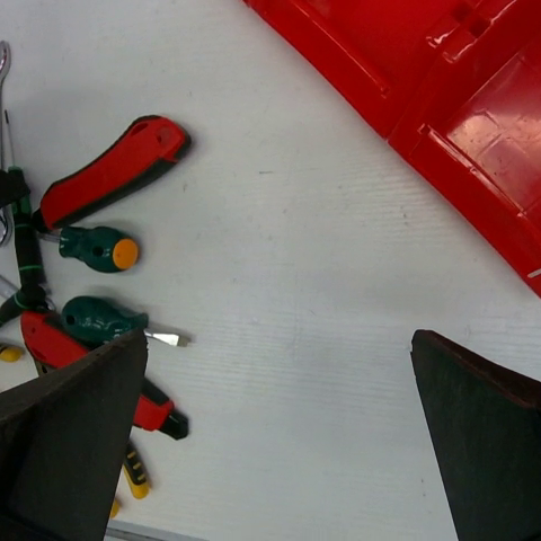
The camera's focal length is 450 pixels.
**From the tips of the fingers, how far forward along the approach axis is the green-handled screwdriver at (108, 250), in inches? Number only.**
5.3

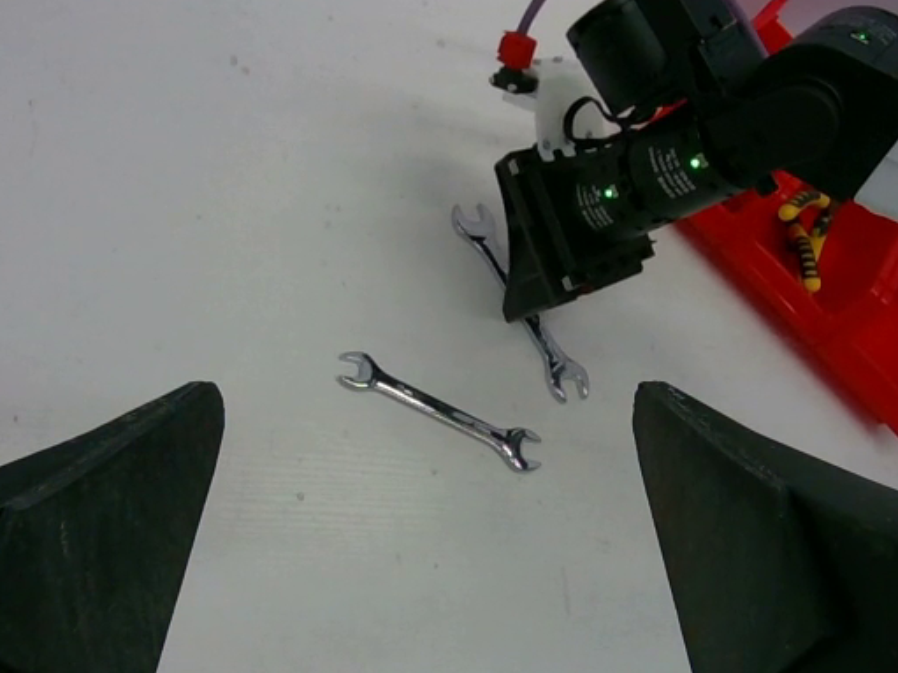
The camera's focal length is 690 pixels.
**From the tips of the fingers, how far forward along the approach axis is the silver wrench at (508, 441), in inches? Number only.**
5.6

